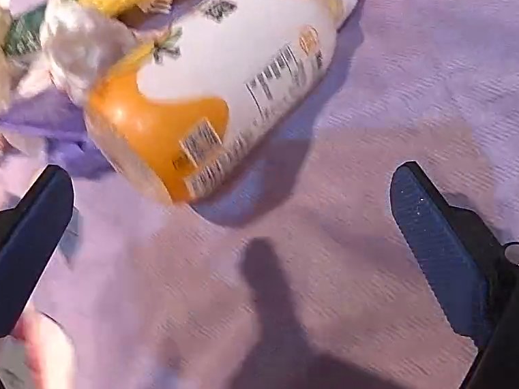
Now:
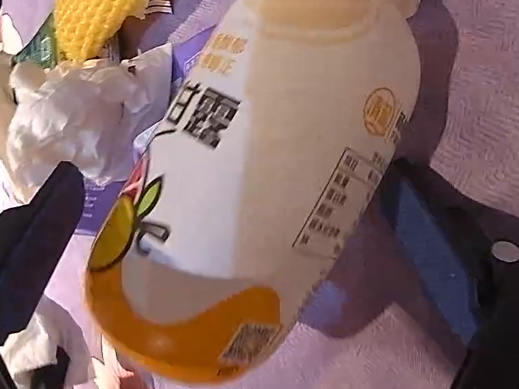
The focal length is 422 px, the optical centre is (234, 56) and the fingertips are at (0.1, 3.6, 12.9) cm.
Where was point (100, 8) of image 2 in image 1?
out of view
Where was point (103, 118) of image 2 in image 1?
[109, 45]
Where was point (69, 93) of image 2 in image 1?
[97, 14]
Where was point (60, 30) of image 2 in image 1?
out of view
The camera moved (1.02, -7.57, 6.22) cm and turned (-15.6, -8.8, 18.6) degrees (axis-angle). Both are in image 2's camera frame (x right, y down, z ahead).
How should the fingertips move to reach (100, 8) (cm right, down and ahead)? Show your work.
Match in image 1: out of view, so can't triangulate
Estimated depth ≈ 19.6 cm
Right of the camera ≈ -6.5 cm
Down from the camera ≈ -2.3 cm
Offset = (right, down, depth) - fingertips = (-6.5, -2.3, 19.6) - (0.1, 3.6, 12.9) = (-6.6, -5.9, 6.7) cm
Is that point where the fingertips would close? no
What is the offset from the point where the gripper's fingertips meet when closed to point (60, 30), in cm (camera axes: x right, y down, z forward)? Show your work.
Match in image 1: out of view, so can't triangulate
Estimated depth ≈ 20.9 cm
Right of the camera ≈ -9.2 cm
Down from the camera ≈ -1.3 cm
Offset = (right, down, depth) - fingertips = (-9.2, -1.3, 20.9) - (0.1, 3.6, 12.9) = (-9.3, -4.9, 8.0) cm
Is that point where the fingertips would close? no
